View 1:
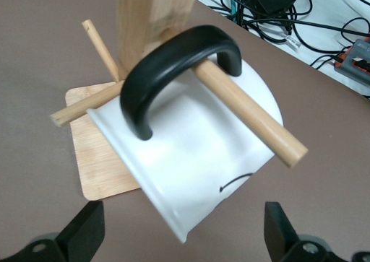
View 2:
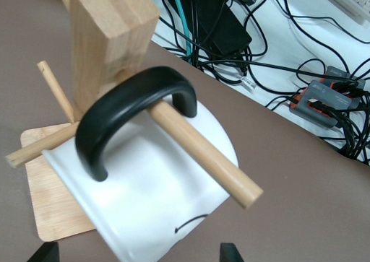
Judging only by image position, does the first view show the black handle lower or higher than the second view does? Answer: Higher
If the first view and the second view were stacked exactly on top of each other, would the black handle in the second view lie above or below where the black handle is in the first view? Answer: Below
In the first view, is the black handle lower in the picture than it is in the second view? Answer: No
